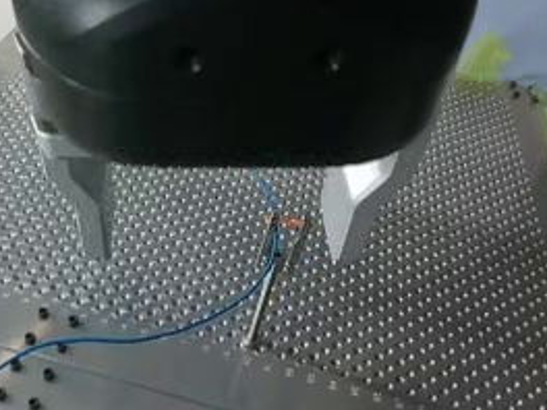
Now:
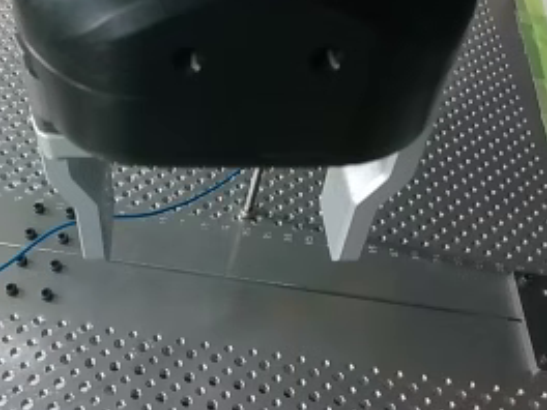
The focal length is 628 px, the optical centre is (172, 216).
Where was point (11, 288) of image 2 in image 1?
[0, 393]
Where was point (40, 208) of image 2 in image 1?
[44, 312]
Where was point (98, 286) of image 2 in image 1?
[87, 401]
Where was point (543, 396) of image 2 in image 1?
out of view
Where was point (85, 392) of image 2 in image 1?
out of view
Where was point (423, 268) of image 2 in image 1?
out of view
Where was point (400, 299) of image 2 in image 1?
out of view
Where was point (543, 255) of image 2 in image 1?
out of view
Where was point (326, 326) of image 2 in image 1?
out of view
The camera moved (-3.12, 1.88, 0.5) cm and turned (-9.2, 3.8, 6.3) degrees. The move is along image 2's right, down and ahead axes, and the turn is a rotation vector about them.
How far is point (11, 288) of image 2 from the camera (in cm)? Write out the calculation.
Match in image 1: (0, 393)
Lens distortion: small
Corrected for the turn = (0, 393) rotated by (9.2, -3.8, -6.3) degrees = (-24, 310)
Disparity in x = -24 - 11 = -35 px
Pixels from centre = -24 - 172 = -196 px
Depth = (focal length * move right - pixels from centre * move ahead) / disparity = (628 * (-3.12) - (-196) * 0.5) / (-35) = (-1959.36 - (-98)) / (-35) = -1861.36 / (-35) = 53.2 cm
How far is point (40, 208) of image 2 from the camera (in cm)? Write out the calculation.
Match in image 1: (44, 312)
Lens distortion: small
Corrected for the turn = (44, 312) rotated by (9.2, -3.8, -6.3) degrees = (8, 227)
Disparity in x = 8 - 40 = -32 px
Pixels from centre = 8 - 172 = -164 px
Depth = (focal length * move right - pixels from centre * move ahead) / disparity = (628 * (-3.12) - (-164) * 0.5) / (-32) = (-1959.36 - (-82)) / (-32) = -1877.36 / (-32) = 58.7 cm
